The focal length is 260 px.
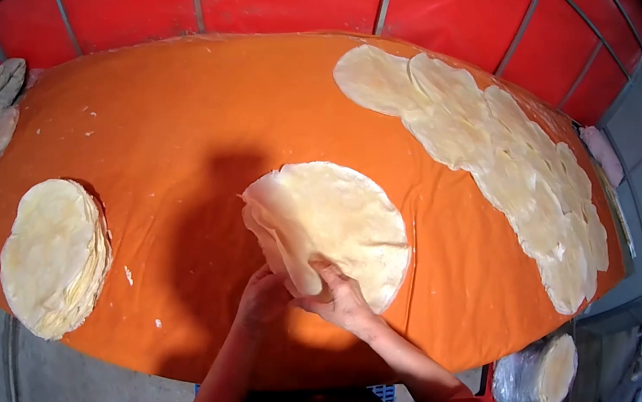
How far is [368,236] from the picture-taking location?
1.843 ft

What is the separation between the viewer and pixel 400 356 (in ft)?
1.051

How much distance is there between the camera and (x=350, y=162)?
646mm

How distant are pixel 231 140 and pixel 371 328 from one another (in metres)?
0.530

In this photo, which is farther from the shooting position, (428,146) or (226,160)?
(428,146)

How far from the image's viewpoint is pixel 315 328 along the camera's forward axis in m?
0.447

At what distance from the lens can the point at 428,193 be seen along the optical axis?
2.106 feet

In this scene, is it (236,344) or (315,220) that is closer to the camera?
(236,344)

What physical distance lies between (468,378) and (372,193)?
1.492 m

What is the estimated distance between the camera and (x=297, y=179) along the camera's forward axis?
0.596 meters

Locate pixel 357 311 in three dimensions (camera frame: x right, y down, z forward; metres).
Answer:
(0.055, 0.157, 0.355)

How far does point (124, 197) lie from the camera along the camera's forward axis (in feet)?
1.644

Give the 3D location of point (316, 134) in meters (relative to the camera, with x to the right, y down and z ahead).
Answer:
(-0.011, -0.172, 0.673)

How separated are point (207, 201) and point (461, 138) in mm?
790

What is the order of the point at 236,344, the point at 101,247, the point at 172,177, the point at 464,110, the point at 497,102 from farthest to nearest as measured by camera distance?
the point at 497,102
the point at 464,110
the point at 172,177
the point at 101,247
the point at 236,344

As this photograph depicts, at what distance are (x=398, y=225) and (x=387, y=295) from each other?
0.159m

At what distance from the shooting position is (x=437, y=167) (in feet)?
2.274

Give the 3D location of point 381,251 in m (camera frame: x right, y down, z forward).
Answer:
(0.130, 0.106, 0.546)

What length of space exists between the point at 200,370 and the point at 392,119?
2.588 ft

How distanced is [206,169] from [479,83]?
1285mm

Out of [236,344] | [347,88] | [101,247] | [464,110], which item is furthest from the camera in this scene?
[464,110]

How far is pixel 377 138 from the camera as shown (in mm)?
698

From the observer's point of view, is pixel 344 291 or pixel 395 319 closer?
pixel 344 291
